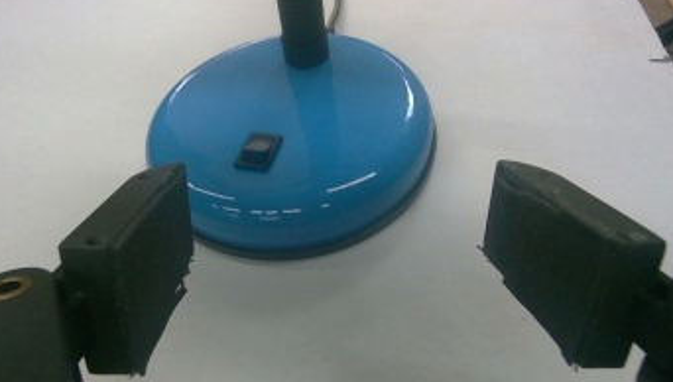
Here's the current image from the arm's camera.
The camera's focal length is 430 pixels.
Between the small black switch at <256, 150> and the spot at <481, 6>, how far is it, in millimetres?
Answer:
The 3D distance between the spot at <481, 6> and the small black switch at <256, 150> comes to 208 mm.
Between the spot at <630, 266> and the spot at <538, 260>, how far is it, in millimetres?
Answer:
The 3D distance between the spot at <538, 260> and the spot at <630, 266> comes to 17 mm.
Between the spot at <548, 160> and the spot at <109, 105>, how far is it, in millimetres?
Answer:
The 3D distance between the spot at <109, 105> and the spot at <548, 160> comes to 249 mm.
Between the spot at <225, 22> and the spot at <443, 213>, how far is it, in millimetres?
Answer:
The 3D distance between the spot at <443, 213> and the spot at <225, 22> comes to 223 mm.
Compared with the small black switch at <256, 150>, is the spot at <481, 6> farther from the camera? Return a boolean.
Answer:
true
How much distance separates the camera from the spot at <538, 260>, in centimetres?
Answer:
The spot at <538, 260> is at a depth of 8.7 cm.
